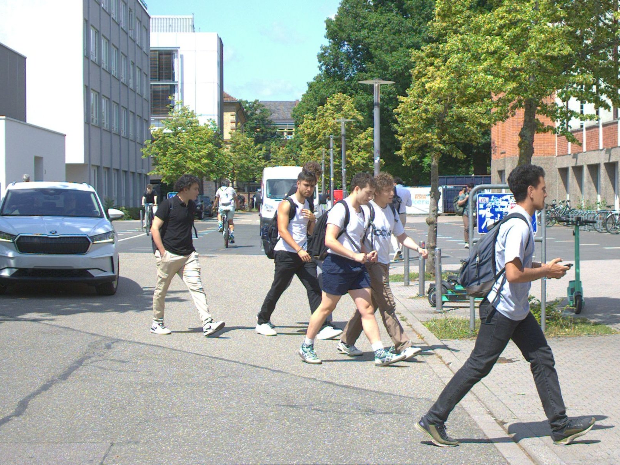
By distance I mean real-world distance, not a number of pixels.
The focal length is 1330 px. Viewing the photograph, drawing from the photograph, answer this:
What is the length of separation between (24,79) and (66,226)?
4511 centimetres

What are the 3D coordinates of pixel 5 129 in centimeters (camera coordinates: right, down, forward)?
(-1217, -410, 5305)

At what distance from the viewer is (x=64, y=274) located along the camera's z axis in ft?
60.9

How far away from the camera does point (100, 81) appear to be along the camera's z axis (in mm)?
73314

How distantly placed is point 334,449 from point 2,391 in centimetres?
332

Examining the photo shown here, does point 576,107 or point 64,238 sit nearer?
point 576,107

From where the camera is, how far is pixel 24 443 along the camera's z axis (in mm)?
8267

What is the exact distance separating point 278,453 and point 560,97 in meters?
6.57

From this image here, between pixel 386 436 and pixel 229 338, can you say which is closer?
pixel 386 436

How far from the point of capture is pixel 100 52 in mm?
73781

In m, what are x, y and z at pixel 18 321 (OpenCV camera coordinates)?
(-3.49, 1.06, 15.94)

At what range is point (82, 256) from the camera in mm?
18516

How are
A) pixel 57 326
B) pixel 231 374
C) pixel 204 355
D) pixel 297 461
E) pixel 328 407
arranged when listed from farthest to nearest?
pixel 57 326 > pixel 204 355 > pixel 231 374 > pixel 328 407 > pixel 297 461

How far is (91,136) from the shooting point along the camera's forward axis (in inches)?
2842

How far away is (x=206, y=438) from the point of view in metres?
8.56

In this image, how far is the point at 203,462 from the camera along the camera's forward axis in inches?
306

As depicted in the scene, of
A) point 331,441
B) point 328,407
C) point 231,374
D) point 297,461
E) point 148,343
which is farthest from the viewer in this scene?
point 148,343

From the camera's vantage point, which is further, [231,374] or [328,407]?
[231,374]

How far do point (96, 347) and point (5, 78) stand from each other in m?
46.3

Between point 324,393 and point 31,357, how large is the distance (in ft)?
10.6

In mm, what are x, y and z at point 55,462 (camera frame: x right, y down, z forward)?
(-1481, 1329, 7751)

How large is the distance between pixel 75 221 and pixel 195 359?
7.08 m

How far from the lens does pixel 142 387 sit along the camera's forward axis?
1070cm
